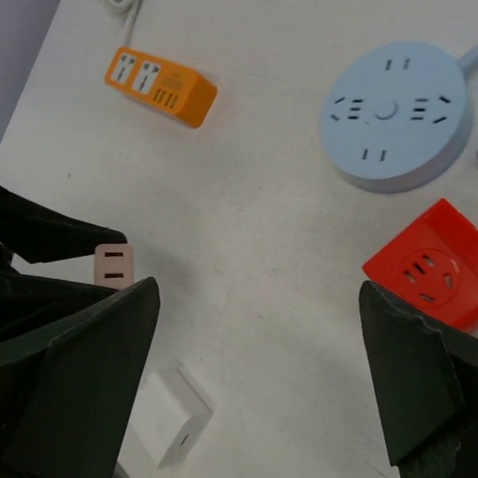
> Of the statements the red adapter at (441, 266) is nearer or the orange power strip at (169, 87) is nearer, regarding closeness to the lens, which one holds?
The red adapter is nearer.
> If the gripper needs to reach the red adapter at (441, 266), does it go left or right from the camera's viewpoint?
Right.
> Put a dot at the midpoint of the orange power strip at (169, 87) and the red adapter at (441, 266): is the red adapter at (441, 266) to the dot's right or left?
Right.
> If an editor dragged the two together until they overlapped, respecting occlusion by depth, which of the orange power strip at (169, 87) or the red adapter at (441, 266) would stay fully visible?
The red adapter.
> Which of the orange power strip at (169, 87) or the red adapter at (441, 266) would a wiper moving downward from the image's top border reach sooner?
The orange power strip.
